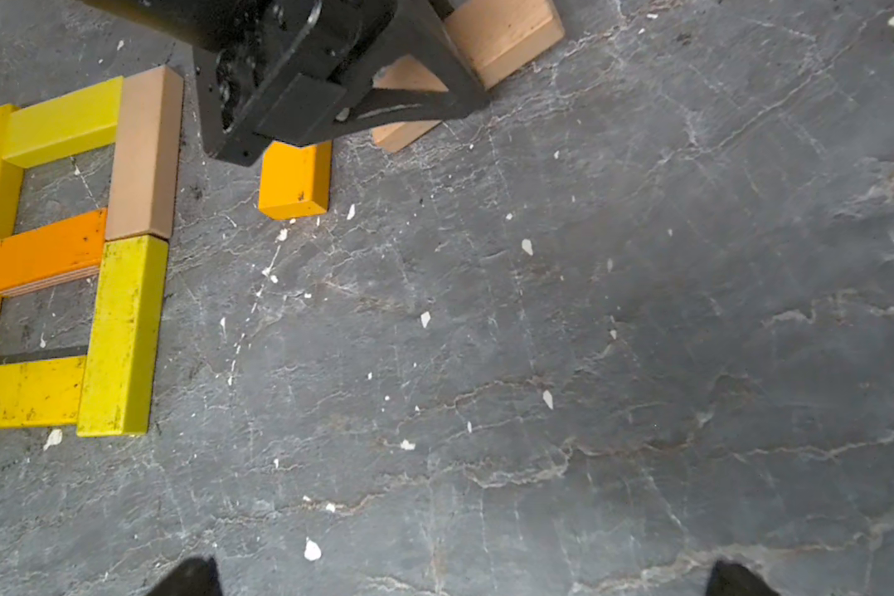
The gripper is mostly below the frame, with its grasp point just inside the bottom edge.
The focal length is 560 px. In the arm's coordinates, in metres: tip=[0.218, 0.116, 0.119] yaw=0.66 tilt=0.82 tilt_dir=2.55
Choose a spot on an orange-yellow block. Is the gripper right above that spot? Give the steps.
Orange-yellow block: at (48, 256)
Where the gripper would land: (575, 519)
Offset right in the image ~ -0.271 m
Offset up in the image ~ 0.112 m
Image right, in the arm's axes = (cos(yaw), sin(yaw)) = (cos(0.66), sin(0.66)) = (0.790, 0.613)
Image up, in the arm's axes = (-sin(yaw), cos(yaw)) = (-0.613, 0.790)
Move = offset right * image right + offset up * image up = -0.271 * (0.790, 0.613) + 0.112 * (-0.613, 0.790) = (-0.283, -0.078) m
New position = tip + move = (0.218, 0.116) + (-0.283, -0.078) = (-0.065, 0.038) m
Distance to move = sqrt((-0.283)**2 + (-0.078)**2) = 0.294 m
Lined up (within 0.02 m)? 0.294 >= 0.02, so no
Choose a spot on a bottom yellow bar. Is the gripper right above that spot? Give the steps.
Bottom yellow bar: at (120, 363)
Where the gripper would land: (575, 519)
Offset right in the image ~ -0.207 m
Offset up in the image ~ 0.057 m
Image right, in the arm's axes = (cos(yaw), sin(yaw)) = (cos(0.66), sin(0.66)) = (0.790, 0.613)
Image up, in the arm's axes = (-sin(yaw), cos(yaw)) = (-0.613, 0.790)
Move = offset right * image right + offset up * image up = -0.207 * (0.790, 0.613) + 0.057 * (-0.613, 0.790) = (-0.198, -0.082) m
New position = tip + move = (0.218, 0.116) + (-0.198, -0.082) = (0.020, 0.034) m
Distance to move = sqrt((-0.198)**2 + (-0.082)**2) = 0.214 m
Lined up (within 0.02 m)? 0.214 >= 0.02, so no
